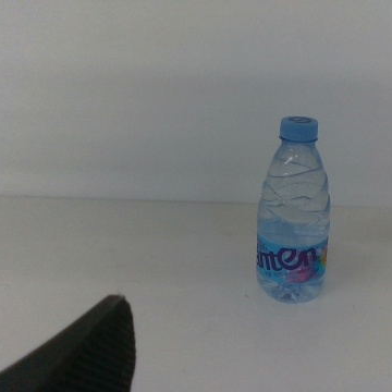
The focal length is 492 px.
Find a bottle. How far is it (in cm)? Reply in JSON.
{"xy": [291, 212], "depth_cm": 43.2}
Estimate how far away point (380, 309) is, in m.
0.46
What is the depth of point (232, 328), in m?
0.42
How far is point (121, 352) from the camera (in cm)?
10.7
